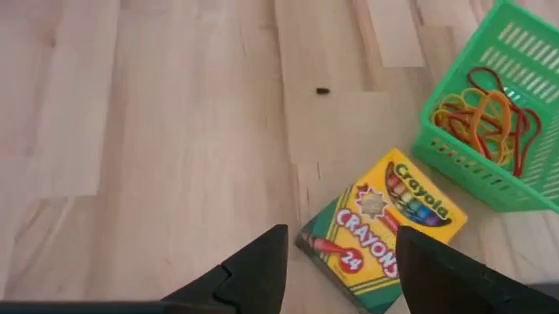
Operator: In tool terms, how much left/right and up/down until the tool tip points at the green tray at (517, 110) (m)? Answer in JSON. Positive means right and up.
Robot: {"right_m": 0.167, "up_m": 0.015}
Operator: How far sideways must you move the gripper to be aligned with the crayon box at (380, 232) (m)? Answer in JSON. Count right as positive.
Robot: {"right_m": 0.030}
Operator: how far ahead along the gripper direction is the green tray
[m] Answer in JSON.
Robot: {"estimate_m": 0.196}
